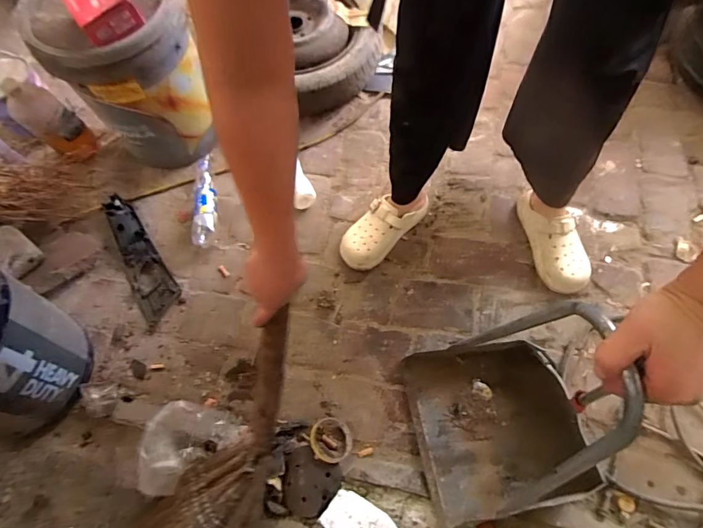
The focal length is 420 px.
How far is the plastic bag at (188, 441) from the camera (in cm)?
75.8
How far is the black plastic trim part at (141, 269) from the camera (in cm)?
97.1
